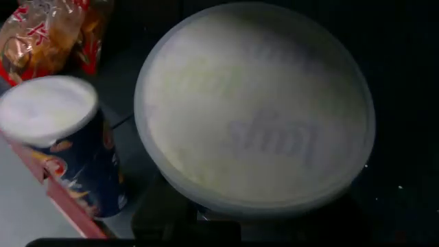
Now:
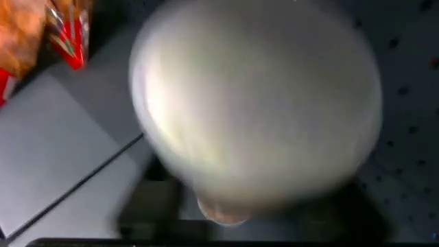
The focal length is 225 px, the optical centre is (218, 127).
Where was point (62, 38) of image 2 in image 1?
[83, 53]
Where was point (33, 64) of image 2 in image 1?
[62, 68]
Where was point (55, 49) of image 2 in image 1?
[75, 60]
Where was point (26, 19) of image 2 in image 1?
[64, 40]
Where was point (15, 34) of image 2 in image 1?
[57, 49]
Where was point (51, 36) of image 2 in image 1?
[76, 51]
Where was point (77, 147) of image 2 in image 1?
hidden
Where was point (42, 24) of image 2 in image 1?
[73, 43]
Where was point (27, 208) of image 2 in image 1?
hidden
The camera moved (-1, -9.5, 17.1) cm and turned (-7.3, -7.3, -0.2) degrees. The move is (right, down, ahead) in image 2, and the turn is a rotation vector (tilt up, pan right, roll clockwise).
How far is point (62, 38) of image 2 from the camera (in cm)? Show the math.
Same point in image 1: (83, 53)
Lens distortion: small
With the camera's turn undone = (83, 53) rotated by (7.3, 7.3, 0.2) degrees = (114, 25)
Shift in x = 114 - 62 = 52 px
Pixels from centre = 114 - 218 = -104 px
Depth = (focal length · move right - pixels from centre · move ahead) / shift = (225 · (-1) - (-104) · 17.1) / 52 = (-225 - (-1778.4)) / 52 = 1553.4 / 52 = 29.9 cm
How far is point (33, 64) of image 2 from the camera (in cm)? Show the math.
Same point in image 1: (62, 68)
Lens distortion: small
With the camera's turn undone = (62, 68) rotated by (7.3, 7.3, 0.2) degrees = (96, 41)
Shift in x = 96 - 33 = 63 px
Pixels from centre = 96 - 218 = -122 px
Depth = (focal length · move right - pixels from centre · move ahead) / shift = (225 · (-1) - (-122) · 17.1) / 63 = (-225 - (-2086.2)) / 63 = 1861.2 / 63 = 29.5 cm
